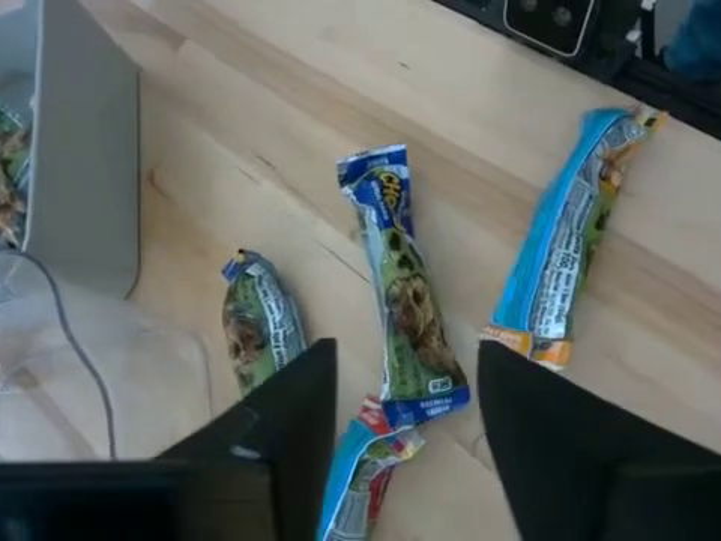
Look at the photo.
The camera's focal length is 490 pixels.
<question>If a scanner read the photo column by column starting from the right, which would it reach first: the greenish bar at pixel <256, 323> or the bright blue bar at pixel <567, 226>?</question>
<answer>the bright blue bar</answer>
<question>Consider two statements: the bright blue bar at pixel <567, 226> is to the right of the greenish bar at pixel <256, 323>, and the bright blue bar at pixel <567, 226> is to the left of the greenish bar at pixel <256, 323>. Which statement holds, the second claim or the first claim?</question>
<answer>the first claim</answer>
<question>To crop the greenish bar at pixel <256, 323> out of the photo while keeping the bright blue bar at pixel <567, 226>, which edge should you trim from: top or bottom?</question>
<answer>bottom</answer>
